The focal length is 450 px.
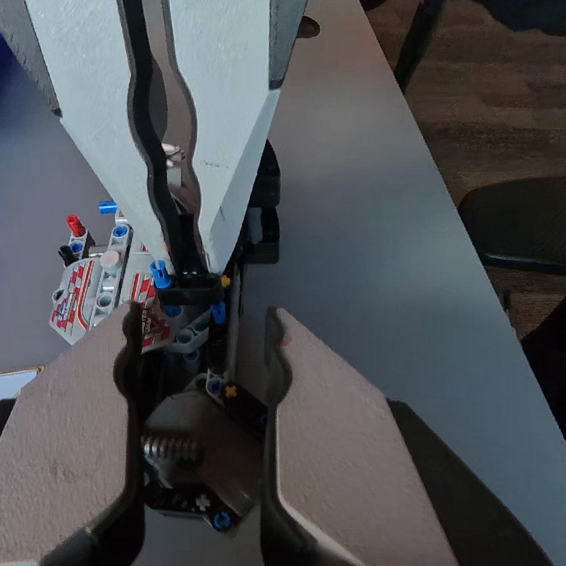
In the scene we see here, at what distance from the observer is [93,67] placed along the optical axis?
0.123 metres

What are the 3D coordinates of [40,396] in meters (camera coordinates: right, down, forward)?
(-0.051, 0.024, 0.083)

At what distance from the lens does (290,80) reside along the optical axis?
1.207 ft

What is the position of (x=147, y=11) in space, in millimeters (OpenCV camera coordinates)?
(-125, -229, 412)

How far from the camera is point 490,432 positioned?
0.735ft

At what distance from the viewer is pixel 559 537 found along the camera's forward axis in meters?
0.200

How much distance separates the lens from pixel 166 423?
0.143m

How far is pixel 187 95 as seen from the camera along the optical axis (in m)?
0.126

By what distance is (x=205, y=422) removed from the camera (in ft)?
0.474

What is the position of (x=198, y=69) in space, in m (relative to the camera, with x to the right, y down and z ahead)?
(-0.024, -0.053, 0.123)

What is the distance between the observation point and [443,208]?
0.315m

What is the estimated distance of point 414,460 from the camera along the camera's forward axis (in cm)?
8.0
